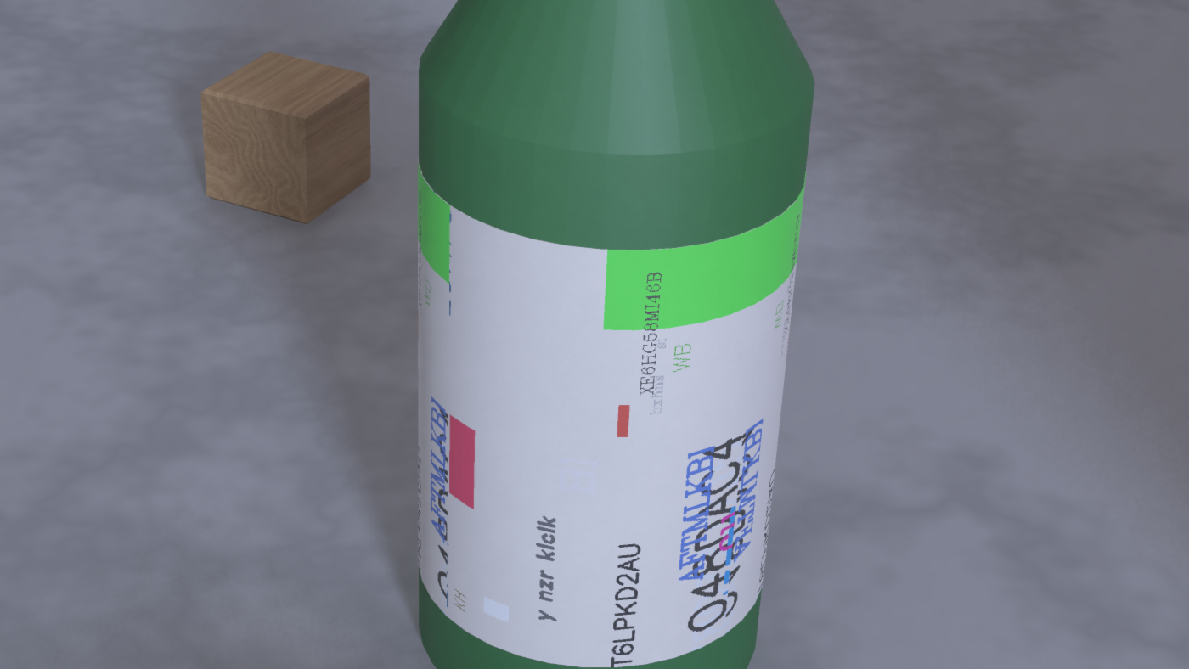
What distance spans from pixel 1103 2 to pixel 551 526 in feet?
1.398

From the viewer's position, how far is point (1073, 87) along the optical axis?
63.4 centimetres

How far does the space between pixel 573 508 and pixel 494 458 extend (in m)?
0.016

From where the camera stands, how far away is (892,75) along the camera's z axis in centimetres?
63.6

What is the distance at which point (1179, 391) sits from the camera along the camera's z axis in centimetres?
47.8

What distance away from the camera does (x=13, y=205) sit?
53.4 cm

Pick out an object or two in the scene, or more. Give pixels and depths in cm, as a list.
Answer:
- block (286, 136): 52.1 cm

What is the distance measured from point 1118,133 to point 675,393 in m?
0.316

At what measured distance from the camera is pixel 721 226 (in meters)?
0.320

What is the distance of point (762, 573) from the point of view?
378 mm

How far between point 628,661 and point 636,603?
13 millimetres

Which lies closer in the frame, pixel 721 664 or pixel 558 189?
pixel 558 189

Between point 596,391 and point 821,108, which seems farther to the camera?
point 821,108

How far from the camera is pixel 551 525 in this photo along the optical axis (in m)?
0.344

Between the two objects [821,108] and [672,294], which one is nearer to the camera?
[672,294]

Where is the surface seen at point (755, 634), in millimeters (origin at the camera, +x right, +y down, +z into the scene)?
(30, 57, 385)

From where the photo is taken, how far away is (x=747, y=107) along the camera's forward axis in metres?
0.316

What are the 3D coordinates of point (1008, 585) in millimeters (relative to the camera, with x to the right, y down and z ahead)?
(83, 50, 410)
